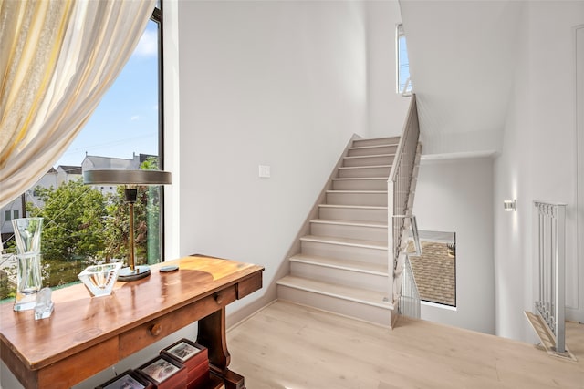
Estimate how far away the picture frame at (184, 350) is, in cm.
156.8
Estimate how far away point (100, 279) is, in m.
1.264
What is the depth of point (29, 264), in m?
1.126
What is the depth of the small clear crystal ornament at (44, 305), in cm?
107.7
